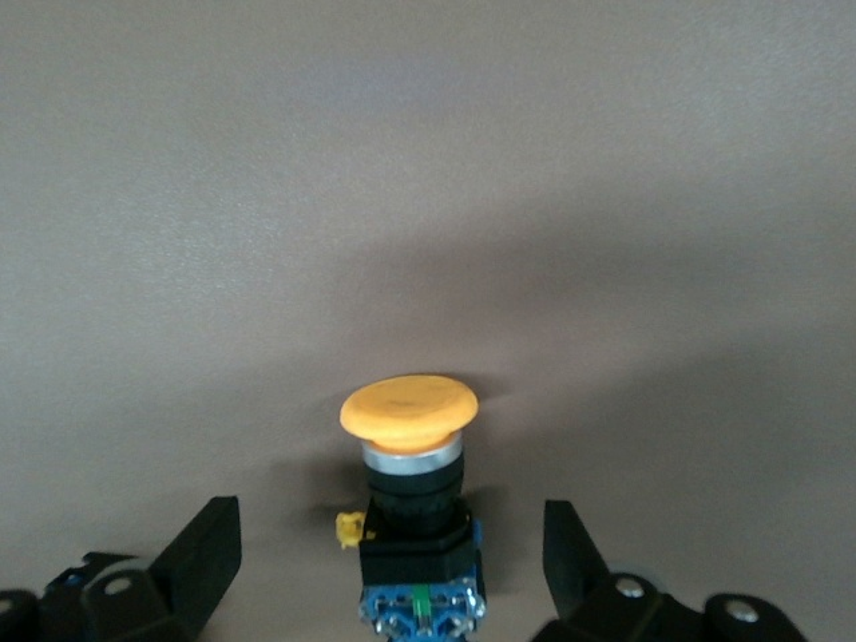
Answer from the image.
the yellow-orange cap located at (408, 413) breadth ... 3.8 centimeters.
